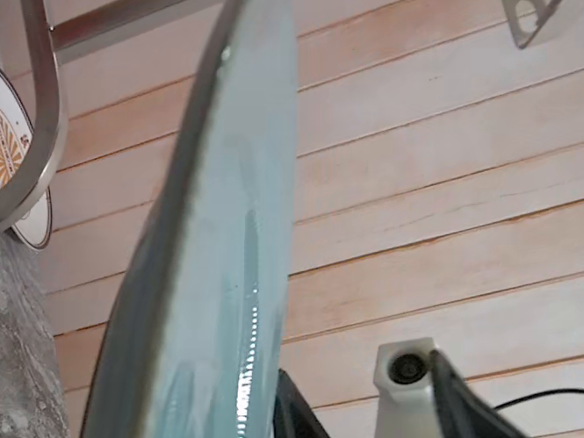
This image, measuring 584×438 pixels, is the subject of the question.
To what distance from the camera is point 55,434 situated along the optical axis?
533 millimetres

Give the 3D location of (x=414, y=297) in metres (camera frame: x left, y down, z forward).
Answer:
(-0.120, 0.082, 0.705)

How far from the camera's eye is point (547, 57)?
759 millimetres

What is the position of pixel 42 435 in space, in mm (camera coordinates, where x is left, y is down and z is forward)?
(225, 187, 499)

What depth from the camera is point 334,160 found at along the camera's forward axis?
0.729 metres

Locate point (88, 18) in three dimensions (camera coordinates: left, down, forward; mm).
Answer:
(90, -84, 268)

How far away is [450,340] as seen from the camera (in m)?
0.699

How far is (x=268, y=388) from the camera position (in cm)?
20.1

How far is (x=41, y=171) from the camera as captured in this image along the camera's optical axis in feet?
0.826

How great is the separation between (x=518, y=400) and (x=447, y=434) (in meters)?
0.443

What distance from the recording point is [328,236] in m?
0.712

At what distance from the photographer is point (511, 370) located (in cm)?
69.7

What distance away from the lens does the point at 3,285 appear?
49.6 centimetres
